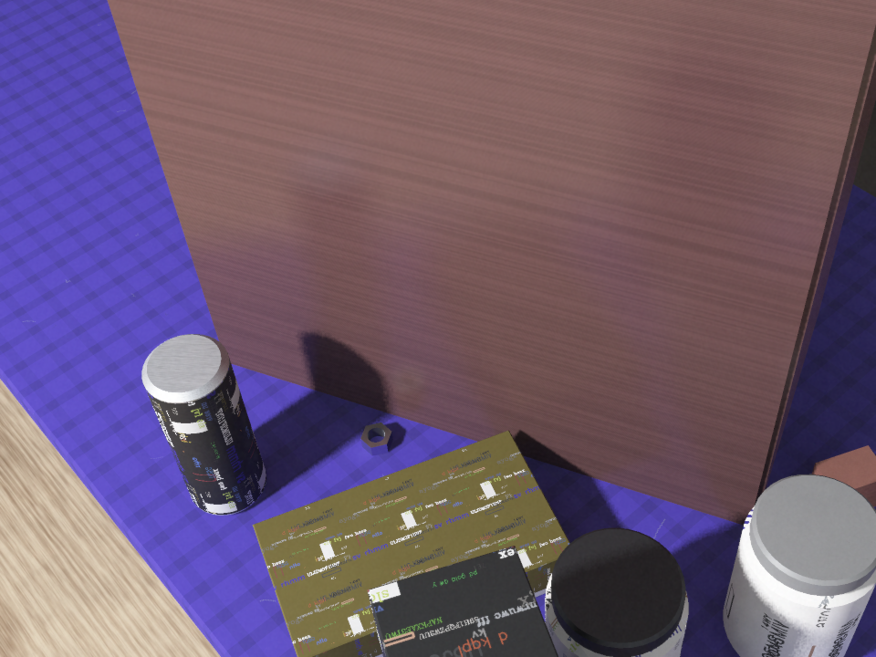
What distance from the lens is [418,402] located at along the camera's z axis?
0.815 metres

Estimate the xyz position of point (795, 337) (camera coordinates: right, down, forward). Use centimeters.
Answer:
(18.7, 0.5, 61.8)

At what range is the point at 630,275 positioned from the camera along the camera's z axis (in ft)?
2.081

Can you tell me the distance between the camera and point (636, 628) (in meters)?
0.621

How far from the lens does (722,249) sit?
59.3cm

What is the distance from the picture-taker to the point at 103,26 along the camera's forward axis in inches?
46.35

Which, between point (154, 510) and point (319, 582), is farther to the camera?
point (154, 510)

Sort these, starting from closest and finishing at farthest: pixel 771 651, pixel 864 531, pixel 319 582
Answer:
1. pixel 864 531
2. pixel 771 651
3. pixel 319 582

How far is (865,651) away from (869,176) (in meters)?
0.494

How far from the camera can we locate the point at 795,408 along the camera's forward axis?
0.820 m

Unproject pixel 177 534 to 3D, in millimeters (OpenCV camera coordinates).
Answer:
(-174, 137, 788)

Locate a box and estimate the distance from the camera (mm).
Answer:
(403, 539), 730 mm

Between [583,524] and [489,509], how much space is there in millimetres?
72

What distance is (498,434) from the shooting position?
0.776 m

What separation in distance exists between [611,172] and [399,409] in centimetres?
30.2

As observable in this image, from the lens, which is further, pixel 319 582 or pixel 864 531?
pixel 319 582

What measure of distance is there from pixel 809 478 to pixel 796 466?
147 mm

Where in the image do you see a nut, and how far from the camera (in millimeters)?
[379, 445], 811 millimeters

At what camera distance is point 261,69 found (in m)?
0.634
